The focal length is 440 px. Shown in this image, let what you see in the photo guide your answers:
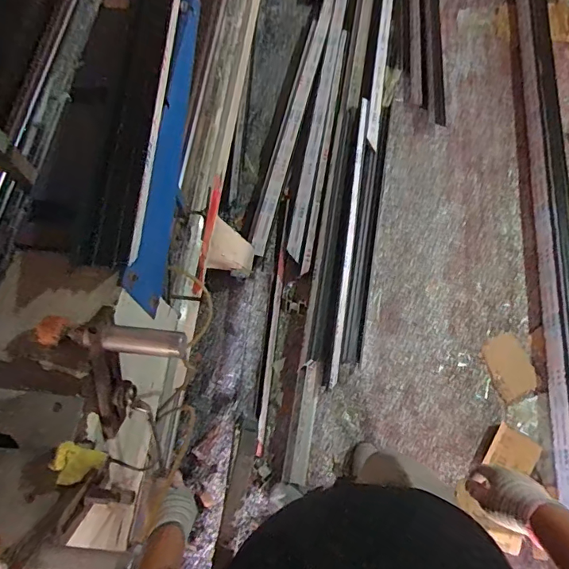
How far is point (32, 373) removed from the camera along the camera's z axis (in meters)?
0.62

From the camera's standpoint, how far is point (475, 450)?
1.42 metres

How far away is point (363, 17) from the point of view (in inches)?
83.83

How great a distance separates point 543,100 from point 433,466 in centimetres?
160.5

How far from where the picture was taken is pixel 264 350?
1.47 meters

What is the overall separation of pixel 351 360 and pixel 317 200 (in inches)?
24.84

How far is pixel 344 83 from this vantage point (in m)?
1.96

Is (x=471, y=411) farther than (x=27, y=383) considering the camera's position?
Yes

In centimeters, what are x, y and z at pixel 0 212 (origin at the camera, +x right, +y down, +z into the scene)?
(-73.5, -18.5, 119.4)

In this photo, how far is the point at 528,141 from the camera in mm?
1831

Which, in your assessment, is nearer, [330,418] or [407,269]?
[330,418]

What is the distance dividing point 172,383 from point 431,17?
6.787ft

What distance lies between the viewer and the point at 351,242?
64.33 inches

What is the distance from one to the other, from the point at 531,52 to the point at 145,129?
2044 mm

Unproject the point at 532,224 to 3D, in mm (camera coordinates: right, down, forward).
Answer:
(987, -238, 1724)

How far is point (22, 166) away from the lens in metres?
1.26

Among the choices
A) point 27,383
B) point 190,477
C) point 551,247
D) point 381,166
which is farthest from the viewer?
point 381,166

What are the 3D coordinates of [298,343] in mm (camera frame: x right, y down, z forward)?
(50, 208, 1546)

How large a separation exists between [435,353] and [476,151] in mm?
913

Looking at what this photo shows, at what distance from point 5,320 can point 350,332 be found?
43.32 inches

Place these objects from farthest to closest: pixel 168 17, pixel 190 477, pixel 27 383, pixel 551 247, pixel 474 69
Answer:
1. pixel 474 69
2. pixel 551 247
3. pixel 190 477
4. pixel 168 17
5. pixel 27 383

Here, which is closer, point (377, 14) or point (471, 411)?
point (471, 411)

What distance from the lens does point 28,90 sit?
51.84 inches
